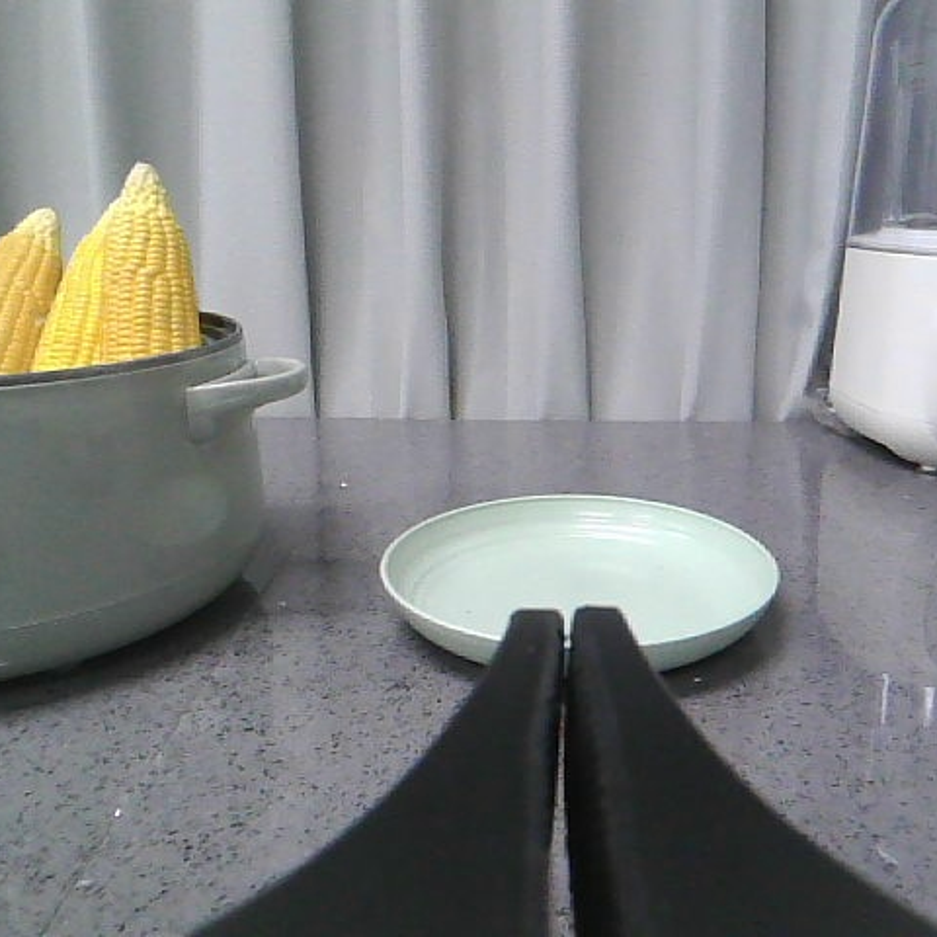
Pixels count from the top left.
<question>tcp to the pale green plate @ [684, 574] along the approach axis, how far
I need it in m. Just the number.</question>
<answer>0.35</answer>
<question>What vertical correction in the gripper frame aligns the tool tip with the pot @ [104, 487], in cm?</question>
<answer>down 9</answer>
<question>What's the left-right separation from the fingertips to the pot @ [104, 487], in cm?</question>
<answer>left 18</answer>
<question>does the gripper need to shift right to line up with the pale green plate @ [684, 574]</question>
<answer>Yes</answer>
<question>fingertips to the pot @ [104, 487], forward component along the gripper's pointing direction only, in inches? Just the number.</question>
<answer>10</answer>
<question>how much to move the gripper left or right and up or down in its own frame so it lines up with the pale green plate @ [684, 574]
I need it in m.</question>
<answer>right 0.06 and down 0.18</answer>
